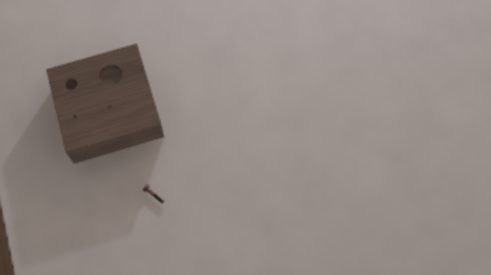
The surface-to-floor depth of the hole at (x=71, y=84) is 0.6 inches.
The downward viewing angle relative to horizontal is 72°.
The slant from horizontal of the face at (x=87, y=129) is 0°.
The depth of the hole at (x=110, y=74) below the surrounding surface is 0.4 inches.
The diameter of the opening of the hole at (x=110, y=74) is 1.3 inches.
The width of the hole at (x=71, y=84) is 0.7 inches.
